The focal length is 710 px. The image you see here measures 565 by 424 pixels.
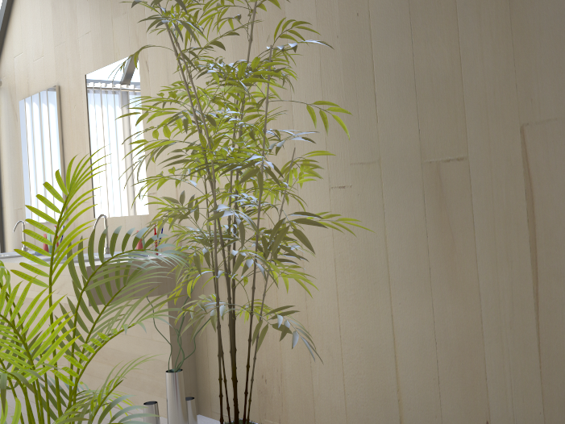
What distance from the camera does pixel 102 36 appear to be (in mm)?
4044

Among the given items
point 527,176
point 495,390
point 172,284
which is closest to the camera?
point 527,176

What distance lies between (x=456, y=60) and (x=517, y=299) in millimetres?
757

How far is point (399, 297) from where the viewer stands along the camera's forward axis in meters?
2.48

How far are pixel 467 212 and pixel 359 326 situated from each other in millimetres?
648

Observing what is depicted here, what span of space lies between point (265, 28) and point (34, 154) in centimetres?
255

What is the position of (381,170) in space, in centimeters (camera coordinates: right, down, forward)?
(35, -15, 250)

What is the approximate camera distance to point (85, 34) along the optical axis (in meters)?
4.22

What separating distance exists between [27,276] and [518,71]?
57.9 inches

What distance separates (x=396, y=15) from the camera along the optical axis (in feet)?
7.89

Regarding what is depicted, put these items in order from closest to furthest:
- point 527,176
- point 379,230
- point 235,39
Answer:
1. point 527,176
2. point 379,230
3. point 235,39

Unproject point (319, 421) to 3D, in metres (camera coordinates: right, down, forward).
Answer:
(0.14, 0.82, 2.83)

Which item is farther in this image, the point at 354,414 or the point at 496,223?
the point at 354,414

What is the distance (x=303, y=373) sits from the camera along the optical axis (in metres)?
2.89

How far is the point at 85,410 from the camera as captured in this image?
6.33 ft

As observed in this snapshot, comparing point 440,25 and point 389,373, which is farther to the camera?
point 389,373

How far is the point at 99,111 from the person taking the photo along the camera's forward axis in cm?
414

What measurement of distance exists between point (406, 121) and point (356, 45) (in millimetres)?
364

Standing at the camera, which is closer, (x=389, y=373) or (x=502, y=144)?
(x=502, y=144)

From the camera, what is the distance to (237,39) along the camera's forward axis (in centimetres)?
309

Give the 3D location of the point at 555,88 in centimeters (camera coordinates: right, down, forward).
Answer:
(76, -35, 199)

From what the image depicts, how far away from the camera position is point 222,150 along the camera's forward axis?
6.91ft

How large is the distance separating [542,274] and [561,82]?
545mm
